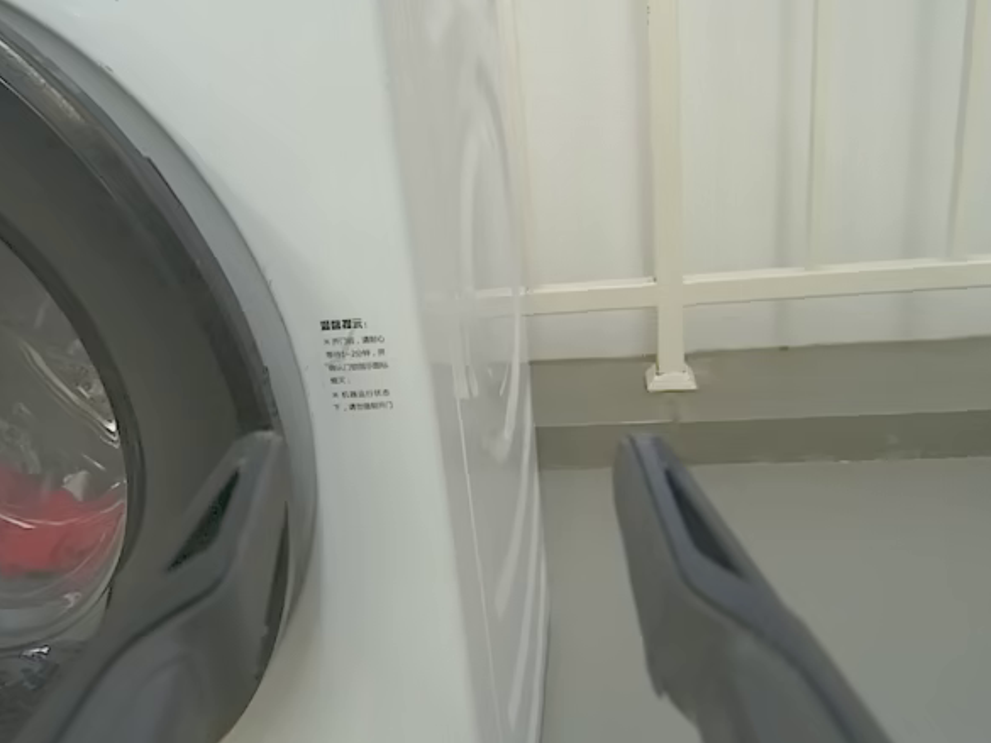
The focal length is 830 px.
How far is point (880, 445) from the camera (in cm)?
116.3
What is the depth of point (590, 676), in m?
0.859
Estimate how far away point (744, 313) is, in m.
1.381
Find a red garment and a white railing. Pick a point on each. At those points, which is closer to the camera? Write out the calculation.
Red garment: pixel (38, 530), depth ≈ 56.6 cm
White railing: pixel (669, 293), depth ≈ 131.1 cm
Compare the depths: 56.6 < 131.1
Closer to the camera: red garment
